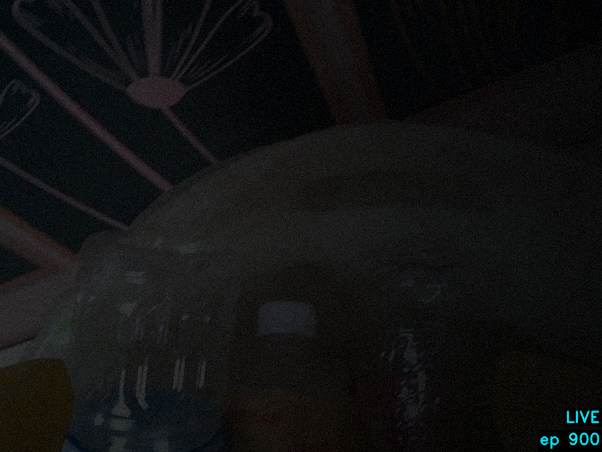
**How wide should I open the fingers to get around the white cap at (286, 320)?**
1.5 centimeters.

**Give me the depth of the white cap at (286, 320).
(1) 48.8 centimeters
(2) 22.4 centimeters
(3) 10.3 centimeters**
(2)

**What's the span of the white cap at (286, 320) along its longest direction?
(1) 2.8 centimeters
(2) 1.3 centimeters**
(1)

